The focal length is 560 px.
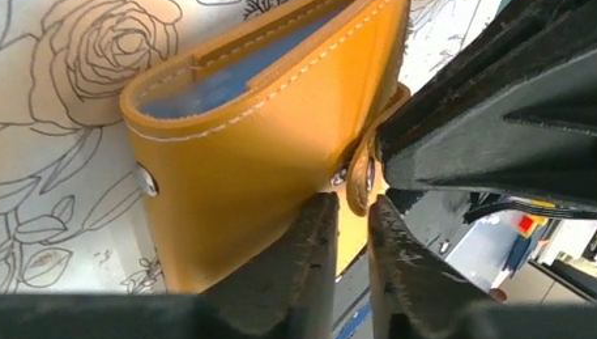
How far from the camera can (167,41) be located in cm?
10.0

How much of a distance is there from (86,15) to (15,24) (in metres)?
0.010

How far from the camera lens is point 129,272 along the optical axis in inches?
5.04

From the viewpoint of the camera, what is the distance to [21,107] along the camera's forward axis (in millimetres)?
86

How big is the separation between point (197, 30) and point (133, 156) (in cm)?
2.6

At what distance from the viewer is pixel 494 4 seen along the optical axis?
212mm

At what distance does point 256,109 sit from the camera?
0.330 feet

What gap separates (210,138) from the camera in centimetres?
9.7

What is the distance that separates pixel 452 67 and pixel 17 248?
103 millimetres

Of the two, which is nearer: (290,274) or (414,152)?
(290,274)

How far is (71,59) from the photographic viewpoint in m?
0.087

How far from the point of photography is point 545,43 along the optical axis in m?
0.116

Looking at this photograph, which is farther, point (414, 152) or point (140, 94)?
point (414, 152)

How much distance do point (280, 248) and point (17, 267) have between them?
0.045 metres

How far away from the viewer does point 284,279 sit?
8.9cm

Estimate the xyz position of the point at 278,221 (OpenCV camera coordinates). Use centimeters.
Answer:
(-0.4, 1.2, 13.2)

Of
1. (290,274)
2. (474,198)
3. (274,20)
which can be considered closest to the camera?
(290,274)

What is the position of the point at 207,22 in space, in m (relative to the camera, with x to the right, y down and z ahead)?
(-0.017, -0.027, 0.104)

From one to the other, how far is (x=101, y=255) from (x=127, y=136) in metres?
0.027

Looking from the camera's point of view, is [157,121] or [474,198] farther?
[474,198]

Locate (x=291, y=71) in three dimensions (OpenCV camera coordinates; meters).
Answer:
(-0.001, -0.018, 0.103)

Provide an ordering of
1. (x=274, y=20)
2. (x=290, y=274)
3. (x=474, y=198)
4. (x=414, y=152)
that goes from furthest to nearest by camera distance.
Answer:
(x=474, y=198), (x=414, y=152), (x=274, y=20), (x=290, y=274)
